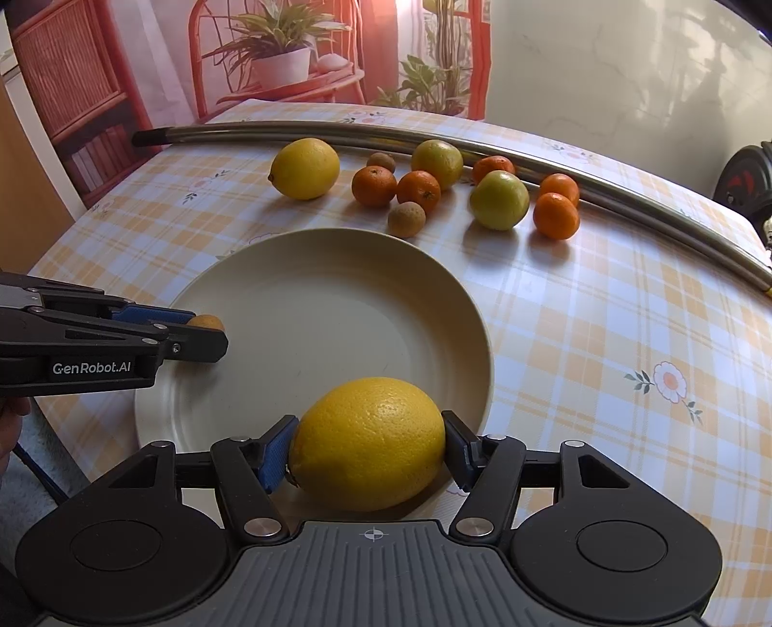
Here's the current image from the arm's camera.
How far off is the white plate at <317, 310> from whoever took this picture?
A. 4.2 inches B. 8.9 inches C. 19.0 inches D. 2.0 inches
B. 8.9 inches
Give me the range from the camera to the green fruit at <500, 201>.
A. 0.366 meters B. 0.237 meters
B. 0.237 meters
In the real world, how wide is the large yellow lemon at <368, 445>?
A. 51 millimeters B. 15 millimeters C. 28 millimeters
A. 51 millimeters
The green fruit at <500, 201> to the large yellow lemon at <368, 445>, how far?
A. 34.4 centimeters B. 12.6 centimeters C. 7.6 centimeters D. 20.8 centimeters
D. 20.8 centimeters
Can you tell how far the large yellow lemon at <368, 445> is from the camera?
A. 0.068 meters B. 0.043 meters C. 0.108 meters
C. 0.108 meters
